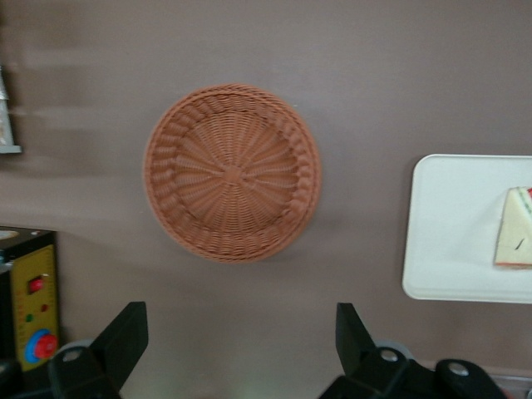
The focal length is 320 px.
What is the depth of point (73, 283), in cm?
64.1
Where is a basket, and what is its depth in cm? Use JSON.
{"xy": [232, 171], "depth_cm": 57.0}
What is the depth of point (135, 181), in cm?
59.6
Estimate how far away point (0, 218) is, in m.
0.62
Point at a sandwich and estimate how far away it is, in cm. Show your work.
Position in the image: (515, 238)
Edge pixels: (512, 189), (512, 268)
Size in pixels = 268 - 189 = 79 px
True size ≈ 14.5 cm
Distance = focal length · true size / size in pixels = 320 · 14.5 / 79 = 58.7 cm
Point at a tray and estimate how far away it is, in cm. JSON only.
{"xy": [450, 240], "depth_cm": 57.8}
